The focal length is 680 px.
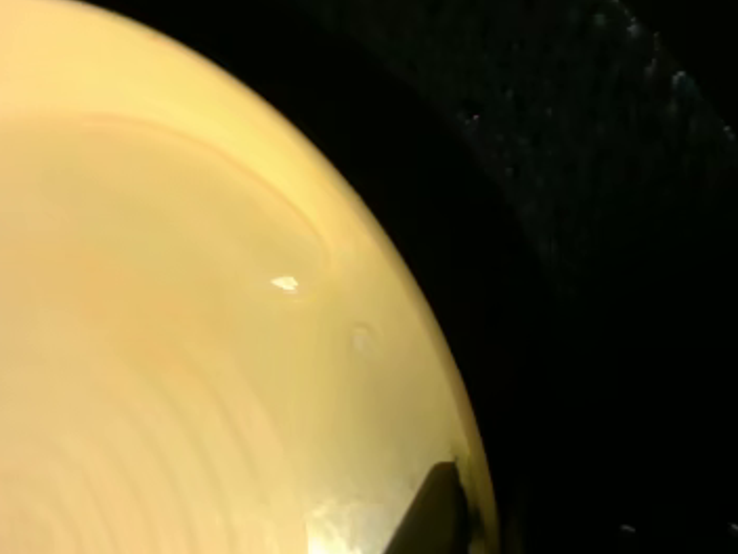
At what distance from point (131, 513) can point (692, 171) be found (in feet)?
0.34

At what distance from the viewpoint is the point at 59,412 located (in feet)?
0.41

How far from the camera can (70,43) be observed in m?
0.12

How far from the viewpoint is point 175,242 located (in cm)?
11.7

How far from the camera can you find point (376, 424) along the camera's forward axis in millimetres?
103

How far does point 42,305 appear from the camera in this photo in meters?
0.13

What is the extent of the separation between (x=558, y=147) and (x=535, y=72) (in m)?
0.01

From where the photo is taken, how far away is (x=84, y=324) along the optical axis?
0.12 m

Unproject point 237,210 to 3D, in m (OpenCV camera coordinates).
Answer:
(-0.020, -0.011, 0.113)

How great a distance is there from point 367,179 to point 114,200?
0.147ft

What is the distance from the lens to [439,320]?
0.331ft

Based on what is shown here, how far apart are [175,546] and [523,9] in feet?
0.33

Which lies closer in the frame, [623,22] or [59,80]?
[623,22]

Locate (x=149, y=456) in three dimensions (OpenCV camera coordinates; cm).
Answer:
(-3.5, 3.0, 11.9)

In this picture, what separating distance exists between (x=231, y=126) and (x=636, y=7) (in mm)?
64

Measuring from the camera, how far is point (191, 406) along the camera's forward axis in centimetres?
11.7

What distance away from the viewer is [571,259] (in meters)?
0.09

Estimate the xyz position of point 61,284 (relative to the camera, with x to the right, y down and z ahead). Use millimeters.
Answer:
(-52, 1, 126)

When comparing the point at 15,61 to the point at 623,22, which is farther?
the point at 15,61

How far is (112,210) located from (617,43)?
86 millimetres
